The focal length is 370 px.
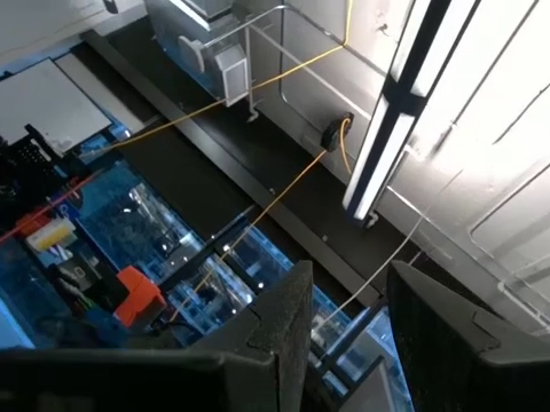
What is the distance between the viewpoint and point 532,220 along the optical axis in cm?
253.1

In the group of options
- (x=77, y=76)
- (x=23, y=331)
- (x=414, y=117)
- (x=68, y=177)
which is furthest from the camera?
(x=77, y=76)

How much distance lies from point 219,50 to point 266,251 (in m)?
1.96

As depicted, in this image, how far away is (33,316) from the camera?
334.7 cm

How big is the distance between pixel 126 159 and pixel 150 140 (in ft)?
1.03

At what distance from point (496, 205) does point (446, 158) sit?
525 mm

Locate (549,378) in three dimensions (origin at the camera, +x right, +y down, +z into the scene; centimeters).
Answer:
(3.2, 2.0, 3.9)

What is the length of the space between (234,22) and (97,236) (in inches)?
93.73

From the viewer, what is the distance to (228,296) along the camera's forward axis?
11.536ft

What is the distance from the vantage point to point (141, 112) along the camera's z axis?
13.481 ft

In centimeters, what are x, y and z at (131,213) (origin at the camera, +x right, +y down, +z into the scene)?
(-137.9, 7.4, 375.2)

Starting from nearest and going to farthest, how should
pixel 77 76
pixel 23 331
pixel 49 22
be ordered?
pixel 23 331 < pixel 49 22 < pixel 77 76

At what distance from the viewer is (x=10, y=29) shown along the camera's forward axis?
3.54m

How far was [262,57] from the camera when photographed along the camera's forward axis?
367.2cm

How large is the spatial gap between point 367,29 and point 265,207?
1.90m

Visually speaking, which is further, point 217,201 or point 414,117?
point 217,201

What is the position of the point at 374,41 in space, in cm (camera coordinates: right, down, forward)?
(72.4, -119.6, 263.7)

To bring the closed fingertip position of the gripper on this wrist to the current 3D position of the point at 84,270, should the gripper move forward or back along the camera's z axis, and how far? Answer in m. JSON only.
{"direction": "forward", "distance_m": 2.217}

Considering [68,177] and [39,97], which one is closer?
[68,177]

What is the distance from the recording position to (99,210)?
147.27 inches

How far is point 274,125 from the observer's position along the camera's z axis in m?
4.20

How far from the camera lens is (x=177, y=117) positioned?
13.423ft

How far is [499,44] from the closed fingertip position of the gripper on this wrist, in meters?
2.40

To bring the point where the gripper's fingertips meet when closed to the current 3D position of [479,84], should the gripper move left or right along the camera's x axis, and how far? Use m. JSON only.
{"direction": "right", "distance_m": 1.239}

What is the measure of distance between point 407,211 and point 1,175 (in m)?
3.10

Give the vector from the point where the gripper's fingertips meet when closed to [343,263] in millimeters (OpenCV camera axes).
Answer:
(655, 549, 3487)

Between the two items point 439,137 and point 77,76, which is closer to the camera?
point 439,137
